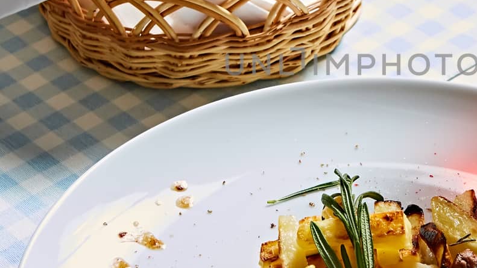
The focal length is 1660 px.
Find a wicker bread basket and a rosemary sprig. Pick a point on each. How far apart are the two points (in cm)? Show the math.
Wicker bread basket: at (216, 23), depth: about 82.7 cm
Rosemary sprig: at (360, 246), depth: about 67.6 cm
Gap across the image: about 11.9 cm
Depth gap = 82.7 - 67.6 = 15.1 cm
Distance = sqrt(gap across the image^2 + depth gap^2) = sqrt(11.9^2 + 15.1^2) = 19.2 cm
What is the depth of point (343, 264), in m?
0.68
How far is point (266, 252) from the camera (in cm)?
70.8
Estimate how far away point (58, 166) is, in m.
0.80
